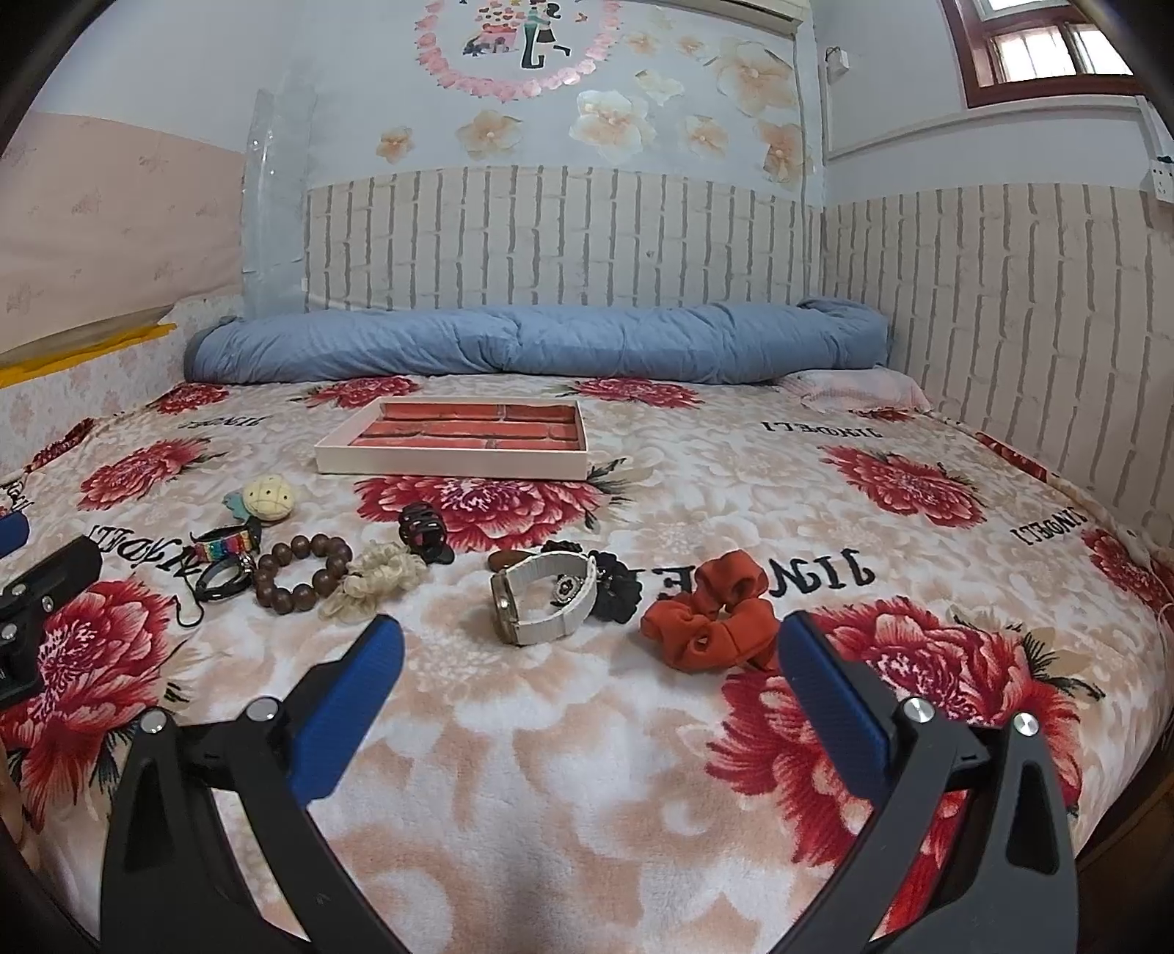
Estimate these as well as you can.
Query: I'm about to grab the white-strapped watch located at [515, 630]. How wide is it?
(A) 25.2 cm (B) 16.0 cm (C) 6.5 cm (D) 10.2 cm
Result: (C) 6.5 cm
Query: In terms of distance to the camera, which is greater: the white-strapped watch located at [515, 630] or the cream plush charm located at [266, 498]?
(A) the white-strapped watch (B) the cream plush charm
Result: (B) the cream plush charm
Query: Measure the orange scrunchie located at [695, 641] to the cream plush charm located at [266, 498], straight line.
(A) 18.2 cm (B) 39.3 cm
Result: (B) 39.3 cm
